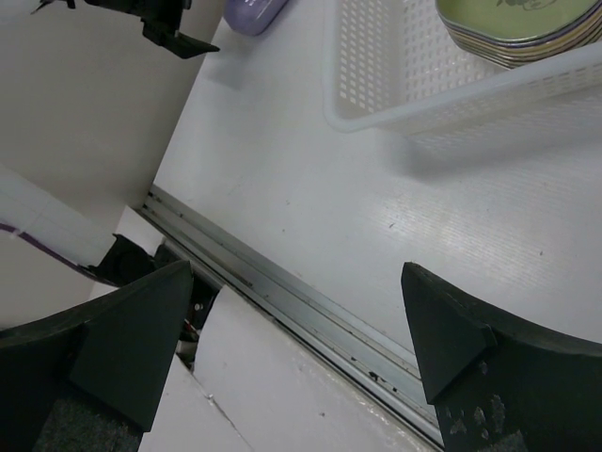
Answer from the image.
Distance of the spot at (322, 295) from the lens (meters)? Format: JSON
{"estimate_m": 0.447}
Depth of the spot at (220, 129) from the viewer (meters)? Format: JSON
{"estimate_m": 0.662}
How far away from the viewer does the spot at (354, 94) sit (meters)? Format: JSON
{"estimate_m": 0.389}
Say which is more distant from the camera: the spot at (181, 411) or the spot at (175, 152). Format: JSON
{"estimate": "spot at (175, 152)"}
